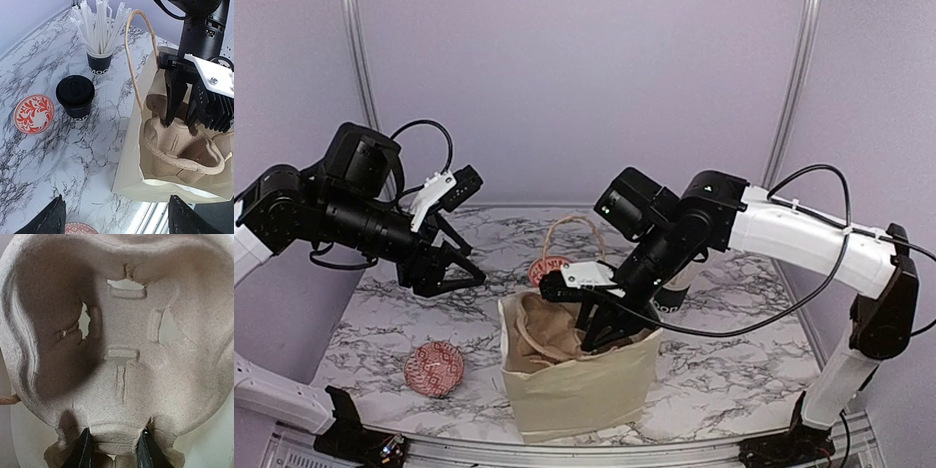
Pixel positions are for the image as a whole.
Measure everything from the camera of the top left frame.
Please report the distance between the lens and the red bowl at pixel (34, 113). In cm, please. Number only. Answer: 42.6
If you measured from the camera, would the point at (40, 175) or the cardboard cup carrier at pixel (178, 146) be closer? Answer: cardboard cup carrier at pixel (178, 146)
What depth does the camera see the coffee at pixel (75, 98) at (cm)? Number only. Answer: 33.8
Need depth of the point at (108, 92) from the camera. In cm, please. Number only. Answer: 50.3
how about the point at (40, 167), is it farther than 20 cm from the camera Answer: Yep
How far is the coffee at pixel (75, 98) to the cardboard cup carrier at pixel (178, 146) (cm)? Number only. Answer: 22.3
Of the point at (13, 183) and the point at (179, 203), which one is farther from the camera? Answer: point at (13, 183)
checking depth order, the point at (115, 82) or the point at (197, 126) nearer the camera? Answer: point at (197, 126)
